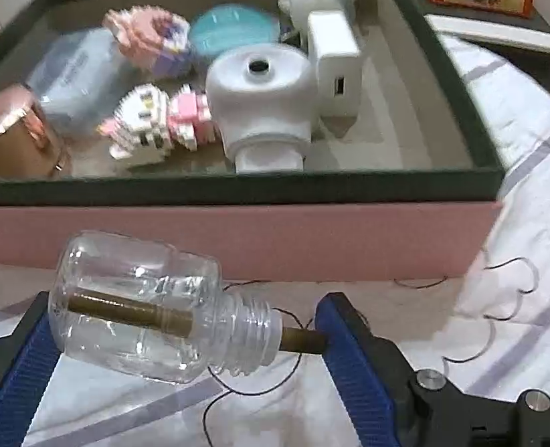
- What's the distance from my viewpoint to point (482, 389) (cm)? Roughly is fine. Reply in plain English.
- About 13 cm.
- What's the distance to the rose-gold tin at (13, 136) from the camera position (cm)? Roughly is fine. Reply in plain English.
- Its depth is about 16 cm.
- the depth at the teal case at (230, 29) (cm)? Roughly is fine. Reply in plain English.
- I'd estimate 22 cm.
- Tell me how far into the scene point (535, 256) sits, measured from the camera. Use cm. Roughly is fine. Reply in plain English.
- Somewhere near 16 cm.
- Estimate the true distance between point (173, 264) and point (407, 59). Use cm. Roughly is fine. Reply in plain English.
- 19 cm
- Where along the depth axis is point (2, 53), counting from the camera (cm)? Roughly is fine. Reply in plain English.
- 23 cm or so.
- How far would I have to move to get from the rose-gold tin at (13, 136) to the teal case at (230, 29) in a straight line (cm)? Roughly is fine. Reply in plain English.
- 14 cm
